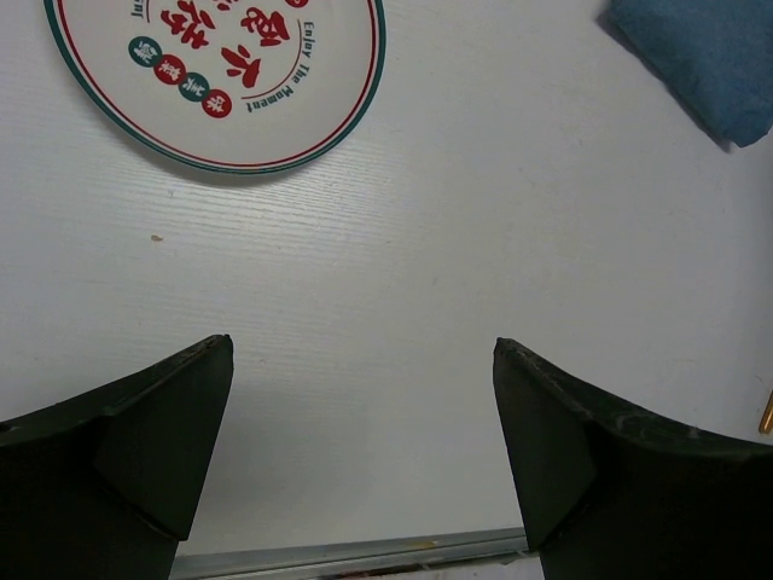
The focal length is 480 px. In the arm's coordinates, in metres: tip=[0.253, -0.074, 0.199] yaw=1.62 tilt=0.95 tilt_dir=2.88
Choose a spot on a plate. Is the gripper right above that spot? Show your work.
Plate: pixel (218, 73)
Spot straight below the gripper: (262, 319)
Offset right in the image ≈ -0.030 m
Offset up in the image ≈ 0.160 m
Image right, in the arm's axes = (cos(yaw), sin(yaw)) = (cos(1.62), sin(1.62)) = (-0.049, 0.999)
Image up, in the arm's axes = (-sin(yaw), cos(yaw)) = (-0.999, -0.049)
Move = offset right × image right + offset up × image up = -0.030 × (-0.049, 0.999) + 0.160 × (-0.999, -0.049) = (-0.158, -0.038) m
New position = tip + move = (0.253, -0.074) + (-0.158, -0.038) = (0.095, -0.112) m
Length of the move = √((-0.158)² + (-0.038)²) = 0.163 m
Lined up (within 0.02 m)? 0.163 ≥ 0.02, so no
